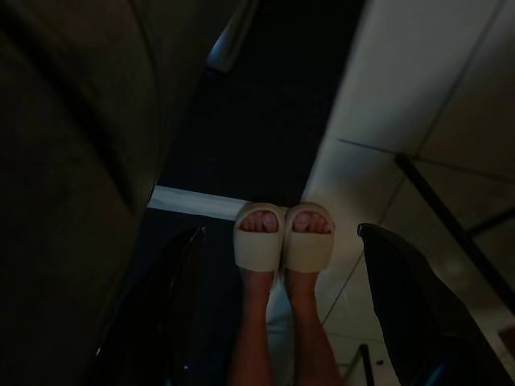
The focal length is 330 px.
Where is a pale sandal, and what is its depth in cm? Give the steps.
Position in the image: (306, 252)
Edges: (305, 271), (312, 203)
Size in pixels = sqrt((312 - 305)^2 + (271 - 203)^2) = 68 px
Actual size ≈ 13.4 cm
Depth = focal length * actual size / size in pixels = 330 * 13.4 / 68 = 65.0 cm
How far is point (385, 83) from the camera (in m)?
0.513
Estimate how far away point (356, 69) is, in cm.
50.1
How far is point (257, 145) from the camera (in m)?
0.563
